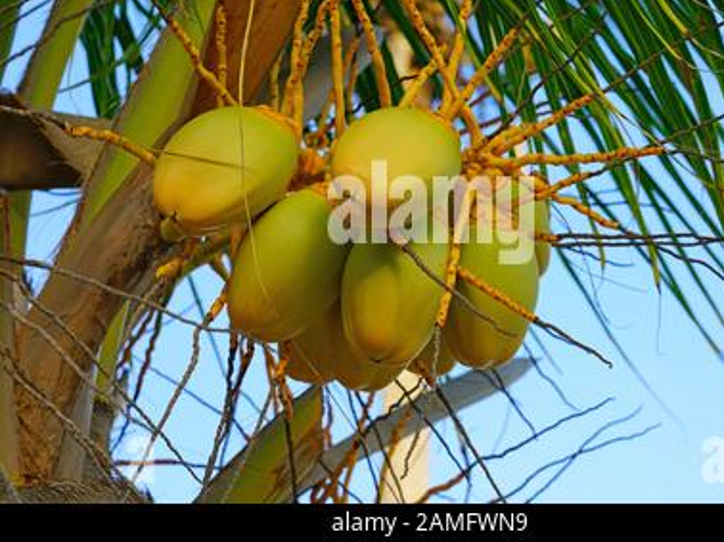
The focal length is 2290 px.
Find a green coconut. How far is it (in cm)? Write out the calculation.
Pixel: (223, 169)
Edge pixels: (159, 211), (288, 127)
Apparent size = √((288 − 159)² + (211 − 127)²) = 154 px
Real size ≈ 21.6 cm
Distance from the camera = focal length × real size ÷ apparent size = 2290 × 21.6 ÷ 154 = 321.2 cm
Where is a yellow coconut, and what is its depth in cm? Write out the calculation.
Pixel: (286, 269)
Edge pixels: (257, 338), (316, 192)
Apparent size = √((316 − 257)² + (338 − 192)²) = 157 px
Real size ≈ 22.2 cm
Distance from the camera = focal length × real size ÷ apparent size = 2290 × 22.2 ÷ 157 = 323.8 cm
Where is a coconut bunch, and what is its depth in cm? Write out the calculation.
Pixel: (349, 274)
Edge pixels: (161, 156), (525, 332)
Apparent size = √((525 − 161)² + (332 − 156)²) = 404 px
Real size ≈ 57.0 cm
Distance from the camera = focal length × real size ÷ apparent size = 2290 × 57.0 ÷ 404 = 323.1 cm
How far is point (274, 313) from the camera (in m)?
3.243
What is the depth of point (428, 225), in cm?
323.9
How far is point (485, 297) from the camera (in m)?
3.294
